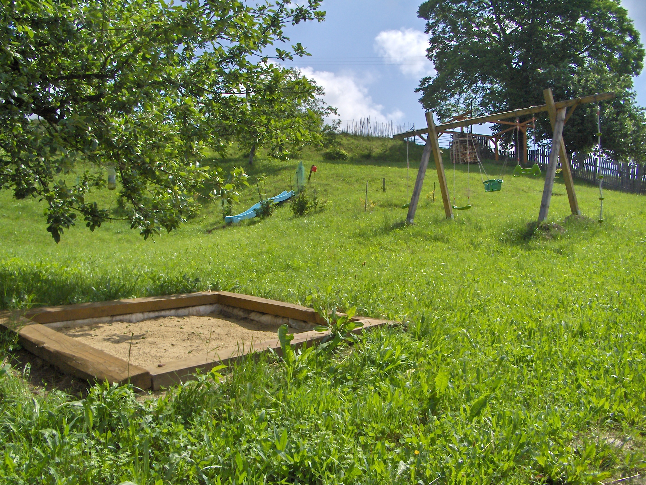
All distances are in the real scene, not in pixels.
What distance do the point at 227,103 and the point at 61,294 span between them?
3302 millimetres

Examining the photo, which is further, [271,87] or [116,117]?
[271,87]

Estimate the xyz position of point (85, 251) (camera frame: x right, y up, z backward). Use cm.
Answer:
(-571, -22, -1116)

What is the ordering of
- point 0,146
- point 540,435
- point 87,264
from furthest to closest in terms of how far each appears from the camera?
point 87,264 > point 0,146 > point 540,435

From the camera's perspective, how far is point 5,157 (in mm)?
5164

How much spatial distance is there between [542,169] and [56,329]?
27711 millimetres

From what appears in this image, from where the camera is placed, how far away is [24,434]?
7.21ft

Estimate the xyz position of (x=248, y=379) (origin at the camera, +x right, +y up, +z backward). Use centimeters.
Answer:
(-44, -81, -273)

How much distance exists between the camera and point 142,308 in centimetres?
478

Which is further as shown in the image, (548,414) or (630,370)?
(630,370)

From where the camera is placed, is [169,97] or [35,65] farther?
[169,97]

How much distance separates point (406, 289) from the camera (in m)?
5.43

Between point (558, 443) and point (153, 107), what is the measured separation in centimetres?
524

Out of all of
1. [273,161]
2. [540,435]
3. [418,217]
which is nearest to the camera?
[540,435]

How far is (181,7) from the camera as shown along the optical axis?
5168 millimetres

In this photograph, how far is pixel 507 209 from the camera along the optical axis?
13969 mm

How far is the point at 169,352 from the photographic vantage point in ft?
12.0

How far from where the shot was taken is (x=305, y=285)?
18.6 feet

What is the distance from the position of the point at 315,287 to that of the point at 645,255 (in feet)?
17.5

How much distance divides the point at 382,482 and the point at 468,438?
0.57m

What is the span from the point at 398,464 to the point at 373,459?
118 mm

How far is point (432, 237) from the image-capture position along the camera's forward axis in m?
9.54

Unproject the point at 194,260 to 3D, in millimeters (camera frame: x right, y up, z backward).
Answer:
(-2287, -321, -8250)
